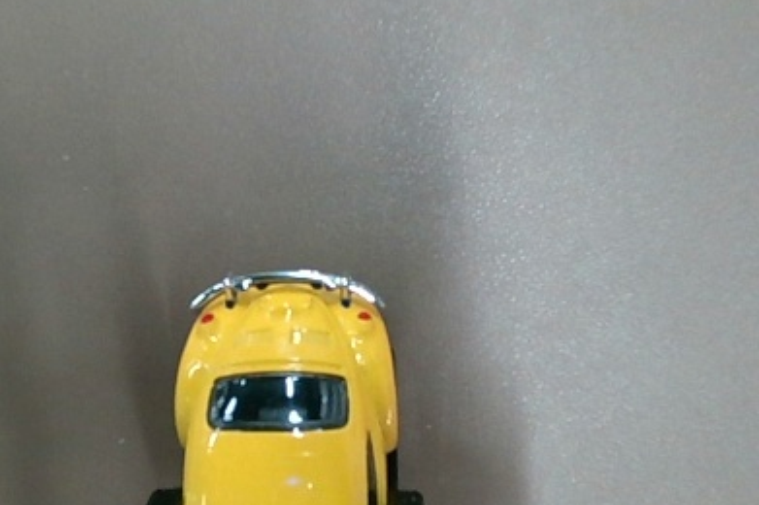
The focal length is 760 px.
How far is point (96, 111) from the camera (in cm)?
17.0
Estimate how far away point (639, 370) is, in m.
0.17
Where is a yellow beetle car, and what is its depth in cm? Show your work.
Pixel: (284, 385)
Edge pixels: (185, 487), (387, 487)
Span in pixels = 387 - 185 = 202 px
Actual span: about 3.7 cm
Distance from the camera = focal length * actual span / span in pixels = 760 * 3.7 / 202 = 13.9 cm
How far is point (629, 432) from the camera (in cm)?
16.8
